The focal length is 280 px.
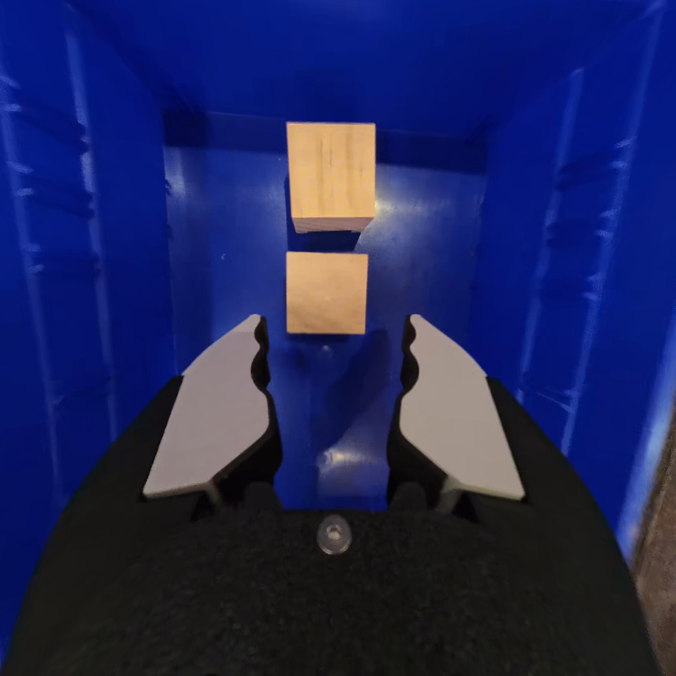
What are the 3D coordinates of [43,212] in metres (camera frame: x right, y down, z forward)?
(-0.099, -0.042, 0.095)

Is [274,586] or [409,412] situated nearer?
[274,586]

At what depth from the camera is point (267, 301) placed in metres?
0.174

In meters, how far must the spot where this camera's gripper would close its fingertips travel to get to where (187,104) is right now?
0.133

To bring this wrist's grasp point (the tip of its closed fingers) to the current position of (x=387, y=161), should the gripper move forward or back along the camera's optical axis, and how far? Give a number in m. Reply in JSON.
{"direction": "forward", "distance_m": 0.021}

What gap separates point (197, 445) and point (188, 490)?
0.42 inches

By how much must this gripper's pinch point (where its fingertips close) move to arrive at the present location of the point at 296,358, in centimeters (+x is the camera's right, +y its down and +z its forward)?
(-2.6, 2.3, 3.8)

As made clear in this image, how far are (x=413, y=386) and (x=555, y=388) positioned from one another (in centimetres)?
7.7

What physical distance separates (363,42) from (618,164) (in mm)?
104

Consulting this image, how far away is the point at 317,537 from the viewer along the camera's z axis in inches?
1.94

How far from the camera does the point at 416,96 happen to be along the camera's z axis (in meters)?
0.134

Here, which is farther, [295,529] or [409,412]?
[409,412]

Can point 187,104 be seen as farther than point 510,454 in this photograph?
Yes

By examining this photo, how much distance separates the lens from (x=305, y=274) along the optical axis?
13.5 cm

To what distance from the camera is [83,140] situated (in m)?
0.107

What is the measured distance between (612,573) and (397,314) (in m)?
0.145

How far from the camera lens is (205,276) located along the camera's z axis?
0.552 feet

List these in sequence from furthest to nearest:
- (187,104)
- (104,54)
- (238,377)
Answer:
(187,104)
(104,54)
(238,377)

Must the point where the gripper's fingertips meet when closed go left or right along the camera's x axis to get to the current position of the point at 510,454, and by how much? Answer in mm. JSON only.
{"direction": "right", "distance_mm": 41}

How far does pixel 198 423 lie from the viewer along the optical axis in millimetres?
74

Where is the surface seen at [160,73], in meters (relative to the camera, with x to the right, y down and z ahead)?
(-0.080, -0.119, 0.128)

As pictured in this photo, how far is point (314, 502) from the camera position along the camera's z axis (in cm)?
20.2

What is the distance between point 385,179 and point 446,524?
0.565ft

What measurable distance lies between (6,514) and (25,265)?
0.260 ft

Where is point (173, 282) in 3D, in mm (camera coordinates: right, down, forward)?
(-97, -33, 167)

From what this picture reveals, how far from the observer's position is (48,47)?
93 millimetres

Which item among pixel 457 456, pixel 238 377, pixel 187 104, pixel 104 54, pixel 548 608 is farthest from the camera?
pixel 187 104
